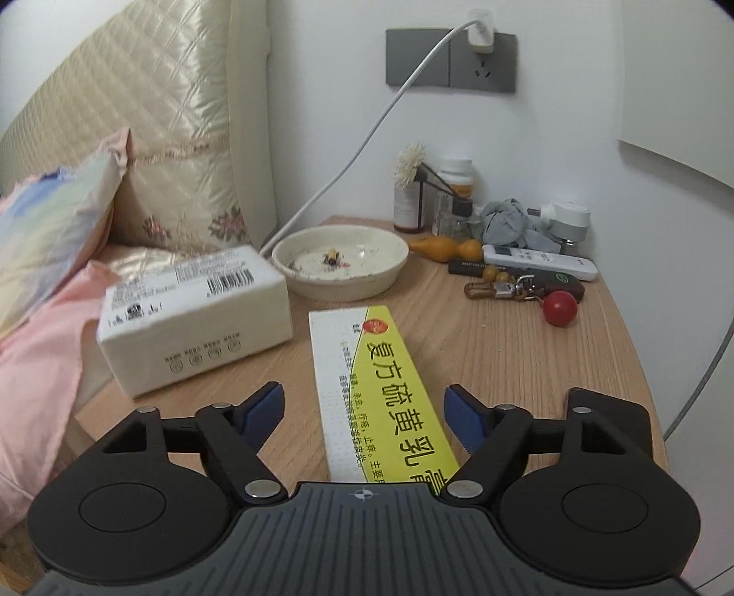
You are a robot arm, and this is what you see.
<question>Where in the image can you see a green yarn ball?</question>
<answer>I can't see the green yarn ball here.</answer>
<question>Is the separation between the white tissue pack and the camera under 13cm? Answer yes or no.</question>
<answer>no</answer>
<question>Tell me how far into the scene the point at (218, 282) sits, measured from the camera. Give it in cm. Use a full sentence.</question>
<answer>The point at (218, 282) has a depth from the camera of 21.6cm.</answer>
<question>The point at (381, 438) is how far from the camera in cm? Use a full sentence.</question>
<answer>Looking through the camera, the point at (381, 438) is about 13.6cm away.</answer>
<question>Find which of the cream dish and the point at (228, 203) lies farther from the camera. Use a full sentence.</question>
<answer>Comparing the cream dish with the point at (228, 203), the object at greater depth is the point at (228, 203).</answer>
